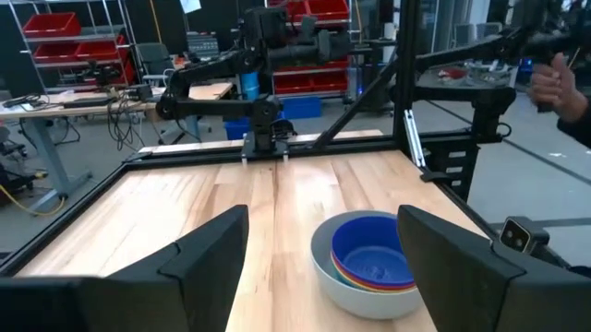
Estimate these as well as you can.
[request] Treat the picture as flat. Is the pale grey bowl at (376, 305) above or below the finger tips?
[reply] Below.
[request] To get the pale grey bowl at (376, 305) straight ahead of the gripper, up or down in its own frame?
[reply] Down.
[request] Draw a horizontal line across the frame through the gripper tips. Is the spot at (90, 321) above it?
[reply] No.
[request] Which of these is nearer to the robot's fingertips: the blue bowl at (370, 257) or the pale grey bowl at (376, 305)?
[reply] The pale grey bowl.
